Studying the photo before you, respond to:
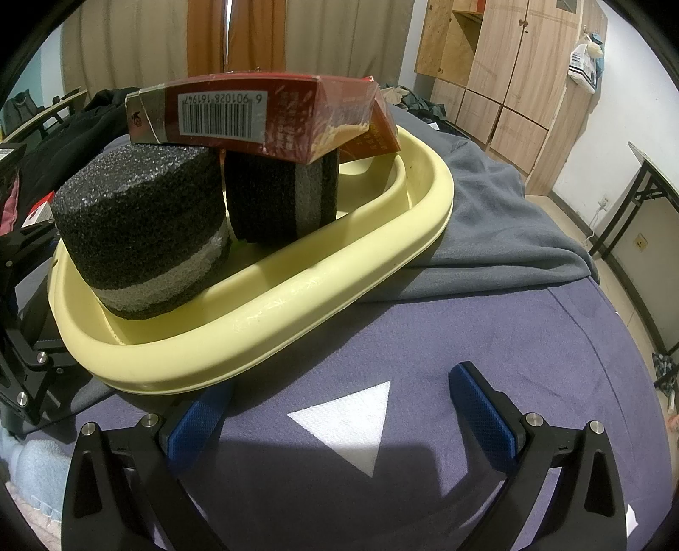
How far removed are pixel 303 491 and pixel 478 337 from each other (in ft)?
0.377

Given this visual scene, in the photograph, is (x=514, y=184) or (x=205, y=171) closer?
(x=205, y=171)

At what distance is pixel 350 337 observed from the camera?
4.76 inches

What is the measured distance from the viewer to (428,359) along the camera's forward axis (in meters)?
0.118

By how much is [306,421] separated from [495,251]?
0.498 feet

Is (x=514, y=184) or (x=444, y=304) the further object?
(x=514, y=184)

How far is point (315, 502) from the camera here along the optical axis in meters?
0.077

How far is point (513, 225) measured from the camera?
0.176 meters

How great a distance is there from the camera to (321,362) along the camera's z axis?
11.3 cm

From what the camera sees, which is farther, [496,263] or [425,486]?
[496,263]

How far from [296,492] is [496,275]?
162 mm

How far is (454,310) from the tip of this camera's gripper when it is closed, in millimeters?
72

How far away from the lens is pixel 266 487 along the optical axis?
0.079 metres

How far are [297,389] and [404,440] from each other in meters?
0.051

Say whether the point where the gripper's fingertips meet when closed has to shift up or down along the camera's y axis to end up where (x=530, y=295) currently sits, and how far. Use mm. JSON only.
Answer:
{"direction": "up", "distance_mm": 34}

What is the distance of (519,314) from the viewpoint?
13.5 cm

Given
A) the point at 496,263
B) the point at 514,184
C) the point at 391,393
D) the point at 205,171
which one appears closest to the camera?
the point at 205,171

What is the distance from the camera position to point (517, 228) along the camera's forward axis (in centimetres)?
16.9

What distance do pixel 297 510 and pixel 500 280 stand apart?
168mm

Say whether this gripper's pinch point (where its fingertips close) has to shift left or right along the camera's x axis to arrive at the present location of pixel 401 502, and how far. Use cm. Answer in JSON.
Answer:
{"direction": "right", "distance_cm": 2.7}

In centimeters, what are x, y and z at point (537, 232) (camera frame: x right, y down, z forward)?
(17.0, -4.8, 16.3)

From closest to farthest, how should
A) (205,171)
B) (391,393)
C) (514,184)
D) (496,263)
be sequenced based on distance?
(205,171) → (391,393) → (496,263) → (514,184)

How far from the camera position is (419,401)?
4.14 inches

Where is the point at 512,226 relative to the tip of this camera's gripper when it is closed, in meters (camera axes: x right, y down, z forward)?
(0.148, -0.090, 0.044)

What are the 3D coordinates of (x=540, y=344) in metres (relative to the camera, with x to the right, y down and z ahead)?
(0.128, 0.033, 0.121)

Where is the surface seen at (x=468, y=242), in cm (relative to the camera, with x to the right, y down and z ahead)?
(8.8, -3.2, 15.0)

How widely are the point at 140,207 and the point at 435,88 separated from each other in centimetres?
181.6
